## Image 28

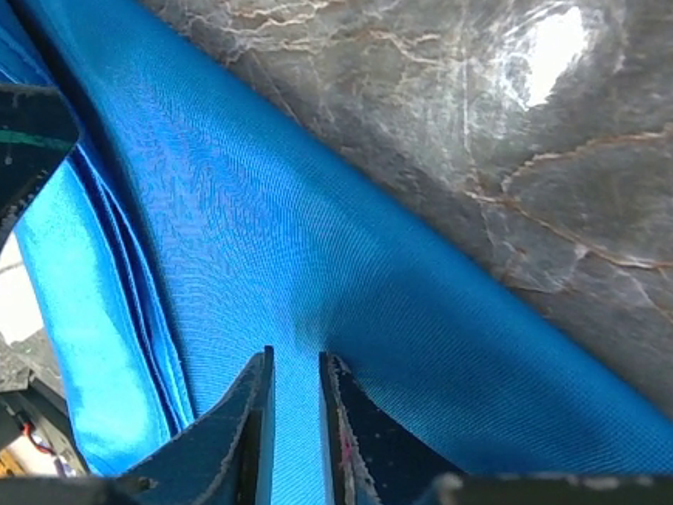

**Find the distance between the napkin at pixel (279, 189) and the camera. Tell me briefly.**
About 12.2 centimeters.

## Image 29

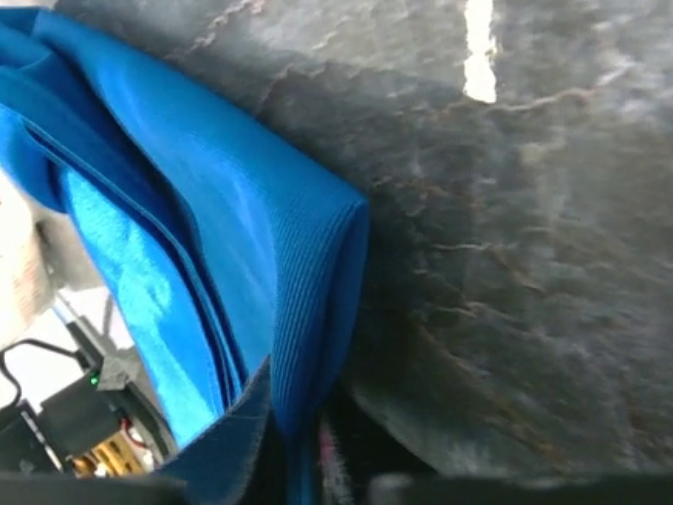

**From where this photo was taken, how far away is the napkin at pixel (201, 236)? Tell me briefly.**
Estimated at 14.1 centimeters.

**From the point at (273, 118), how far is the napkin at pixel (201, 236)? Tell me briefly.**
4.2 centimeters or so.

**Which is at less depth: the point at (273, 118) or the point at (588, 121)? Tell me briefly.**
Should be the point at (588, 121).

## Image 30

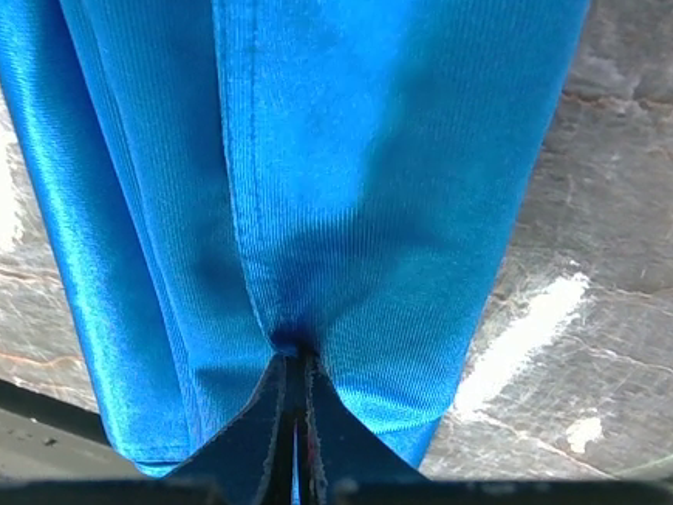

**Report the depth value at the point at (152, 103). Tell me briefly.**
Roughly 10.2 centimeters.

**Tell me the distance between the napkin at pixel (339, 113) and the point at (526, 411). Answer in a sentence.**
I get 9.5 centimeters.

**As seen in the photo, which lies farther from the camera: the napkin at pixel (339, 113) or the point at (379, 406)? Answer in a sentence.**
The point at (379, 406) sits farther back.

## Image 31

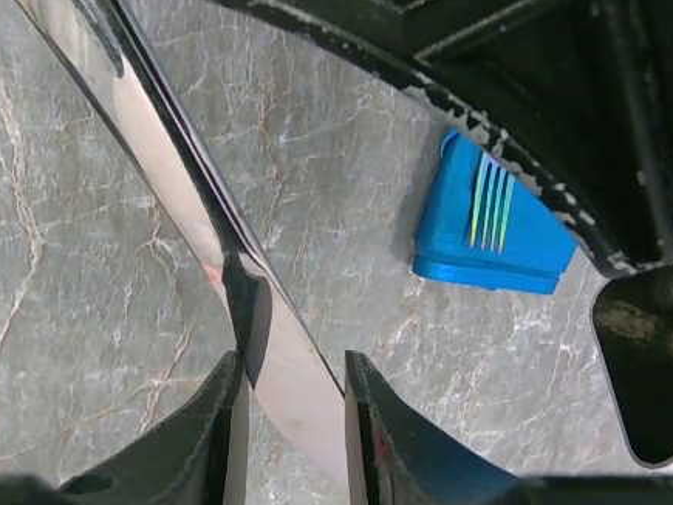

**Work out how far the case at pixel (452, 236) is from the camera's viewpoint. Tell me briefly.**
Roughly 27.8 centimeters from the viewpoint.

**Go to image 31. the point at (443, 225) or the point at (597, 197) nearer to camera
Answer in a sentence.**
The nearer one is the point at (597, 197).

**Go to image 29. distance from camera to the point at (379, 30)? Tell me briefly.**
About 8.0 centimeters from the camera.

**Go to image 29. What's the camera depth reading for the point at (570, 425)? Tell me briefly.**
About 8.9 centimeters.

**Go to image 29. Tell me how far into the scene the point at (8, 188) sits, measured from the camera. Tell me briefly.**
Close to 40.1 centimeters.

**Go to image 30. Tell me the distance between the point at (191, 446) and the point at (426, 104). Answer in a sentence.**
I'd say 12.0 centimeters.

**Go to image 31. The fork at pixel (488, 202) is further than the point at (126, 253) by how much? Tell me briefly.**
By about 3.9 centimeters.

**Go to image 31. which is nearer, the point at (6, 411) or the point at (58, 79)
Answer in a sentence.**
It's the point at (58, 79).

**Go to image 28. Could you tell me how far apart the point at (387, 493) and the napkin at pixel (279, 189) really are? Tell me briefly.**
Estimated: 6.8 centimeters.

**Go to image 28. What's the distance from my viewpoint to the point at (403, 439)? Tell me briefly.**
Roughly 9.3 centimeters.

